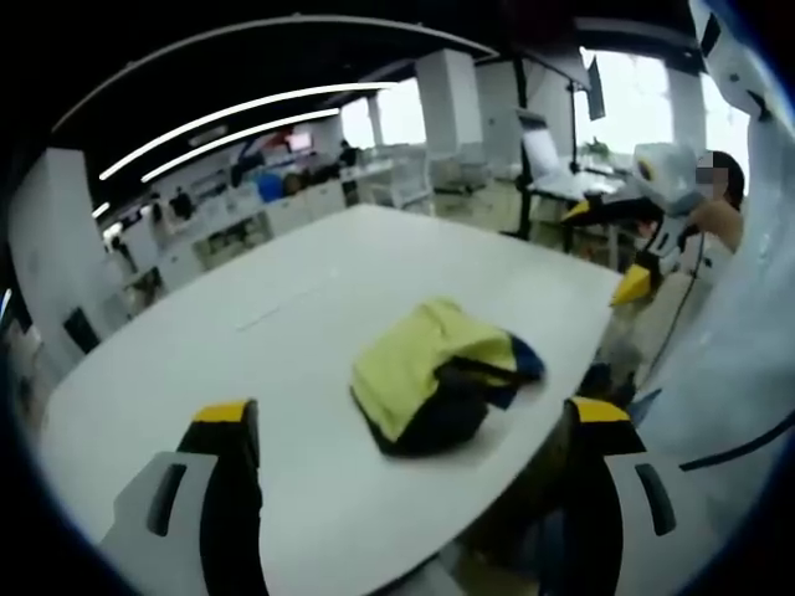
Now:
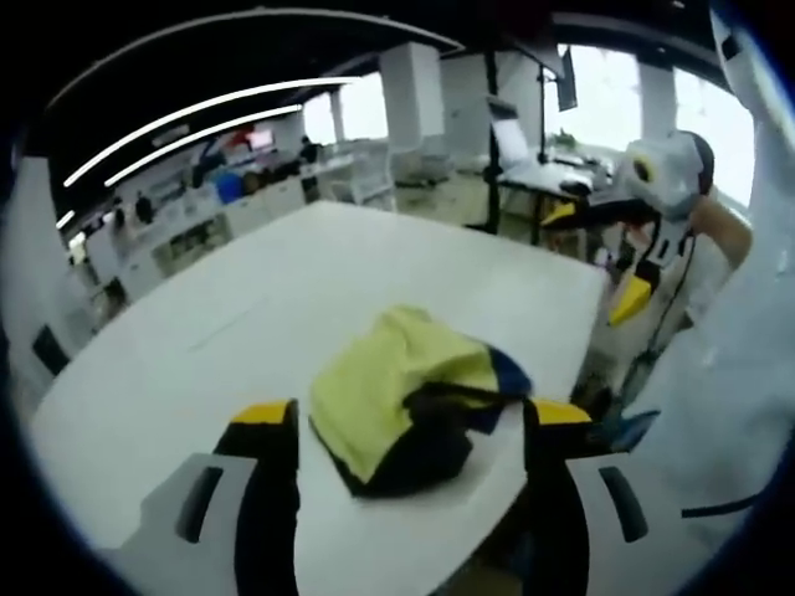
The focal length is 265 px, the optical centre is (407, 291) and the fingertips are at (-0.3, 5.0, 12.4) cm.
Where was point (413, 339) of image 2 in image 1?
[445, 325]
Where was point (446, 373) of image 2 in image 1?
[472, 353]
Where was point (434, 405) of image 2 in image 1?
[460, 380]
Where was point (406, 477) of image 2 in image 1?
[429, 439]
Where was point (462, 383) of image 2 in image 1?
[485, 361]
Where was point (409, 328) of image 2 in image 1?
[442, 316]
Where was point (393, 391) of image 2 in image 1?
[426, 366]
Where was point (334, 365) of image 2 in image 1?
[375, 345]
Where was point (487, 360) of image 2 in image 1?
[508, 345]
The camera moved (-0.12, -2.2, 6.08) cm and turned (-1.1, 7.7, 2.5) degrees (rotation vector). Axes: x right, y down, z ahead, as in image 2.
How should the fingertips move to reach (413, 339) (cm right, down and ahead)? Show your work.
Same point in image 1: (445, 325)
Lens distortion: small
Corrected for the turn = (445, 325) rotated by (1.1, -7.7, -2.5) degrees = (410, 319)
Disparity in y = 319 - 339 = -20 px
Pixels from centre = 319 - 291 = 28 px
Depth = (focal length * move down - pixels from centre * move ahead) / disparity = (265 * (-2.2) - 28 * 6.08) / (-20) = (-583 - 170.24) / (-20) = -753.24 / (-20) = 37.7 cm
Right of the camera = (x - centre x) * depth / focal length = (413 - 407) * 37.7 / 265 = 0.9 cm
Down from the camera = (y - centre y) * depth / focal length = (339 - 291) * 37.7 / 265 = 6.8 cm
Offset = (right, down, depth) - fingertips = (0.9, 6.8, 37.7) - (-0.3, 5.0, 12.4) = (1.2, 1.8, 25.3) cm
If I closed now, would that point be between the fingertips? no
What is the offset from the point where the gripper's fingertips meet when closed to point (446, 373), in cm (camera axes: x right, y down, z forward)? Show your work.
Same point in image 1: (472, 353)
Lens distortion: small
Corrected for the turn = (472, 353) rotated by (1.1, -7.7, -2.5) degrees = (437, 344)
Disparity in y = 344 - 373 = -29 px
Pixels from centre = 344 - 291 = 53 px
Depth = (focal length * move down - pixels from centre * move ahead) / disparity = (265 * (-2.2) - 53 * 6.08) / (-29) = (-583 - 322.24) / (-29) = -905.24 / (-29) = 31.2 cm
Right of the camera: about 4.8 cm
Down from the camera: about 10.1 cm
Offset = (right, down, depth) - fingertips = (4.8, 10.1, 31.2) - (-0.3, 5.0, 12.4) = (5.1, 5.1, 18.8) cm
If I closed now, would that point be between the fingertips? no
